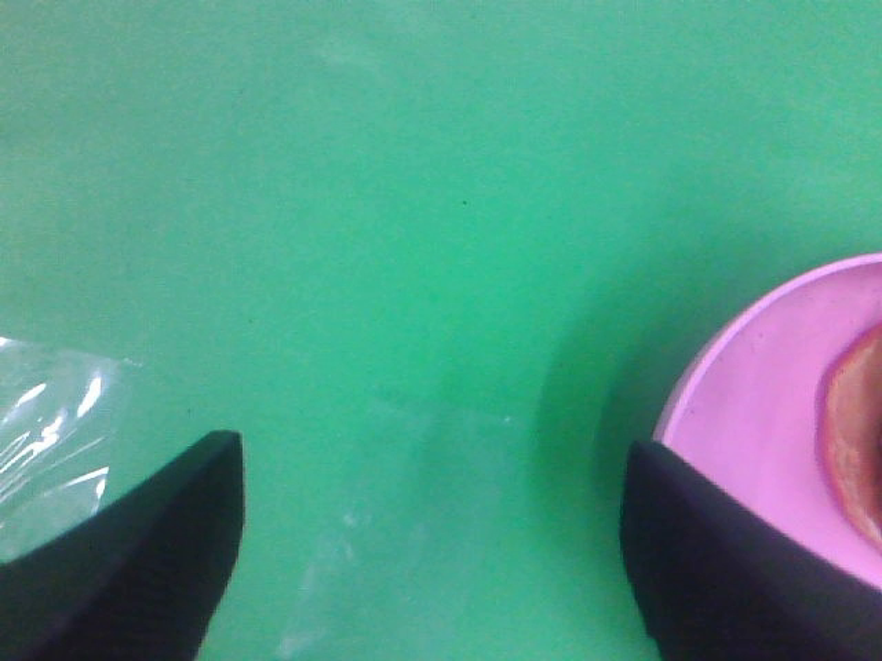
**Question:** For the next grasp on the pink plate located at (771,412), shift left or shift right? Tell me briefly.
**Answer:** From what I can see, right.

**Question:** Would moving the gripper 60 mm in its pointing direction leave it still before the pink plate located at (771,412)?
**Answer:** yes

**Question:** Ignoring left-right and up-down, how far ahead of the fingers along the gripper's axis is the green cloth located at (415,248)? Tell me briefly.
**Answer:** About 160 mm.

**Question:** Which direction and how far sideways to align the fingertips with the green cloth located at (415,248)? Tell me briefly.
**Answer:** I'd say 7 mm to the left.

